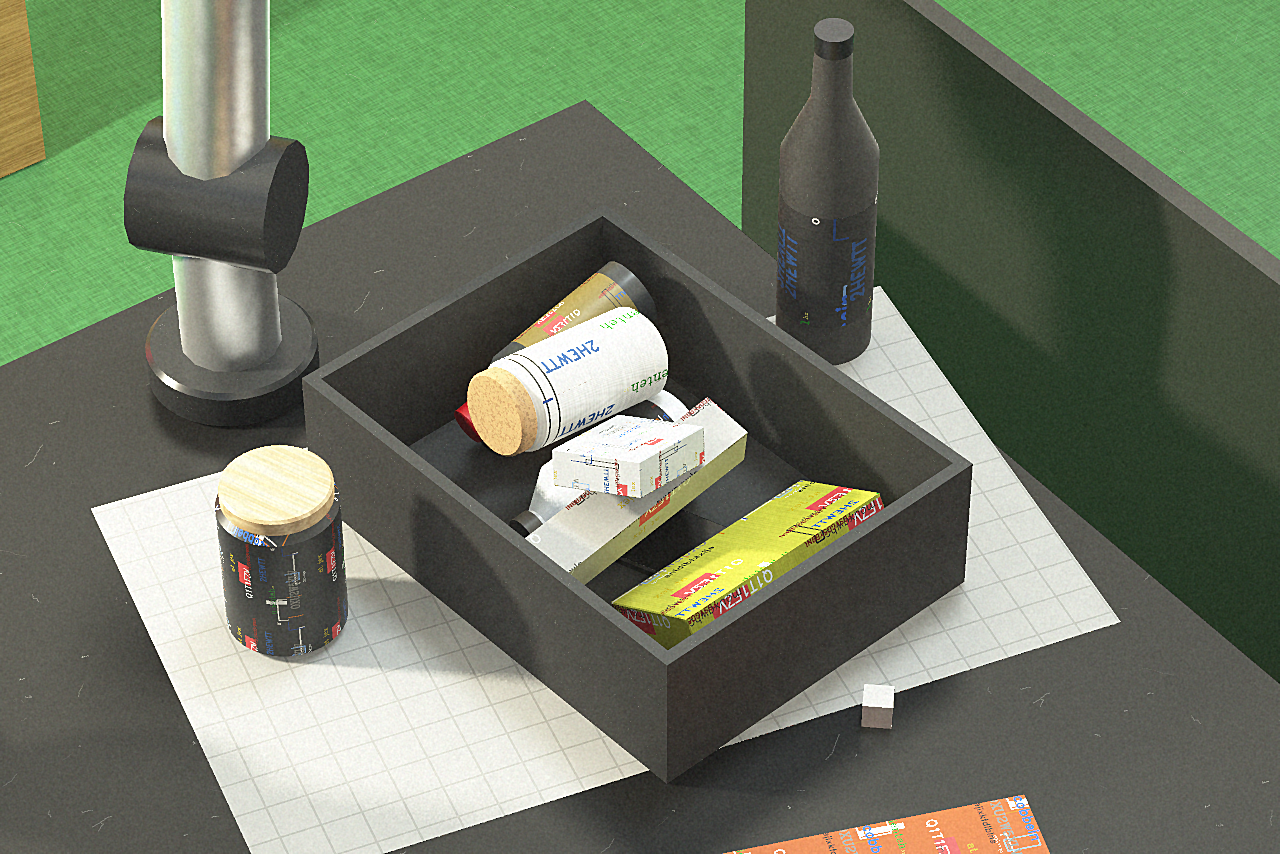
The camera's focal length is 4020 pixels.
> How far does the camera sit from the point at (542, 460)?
10.1 ft.
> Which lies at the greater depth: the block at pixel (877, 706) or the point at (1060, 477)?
The point at (1060, 477).
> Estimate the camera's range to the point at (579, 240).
10.2 ft.
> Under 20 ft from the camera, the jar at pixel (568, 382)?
Yep.
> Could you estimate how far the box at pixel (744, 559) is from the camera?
9.5 ft.
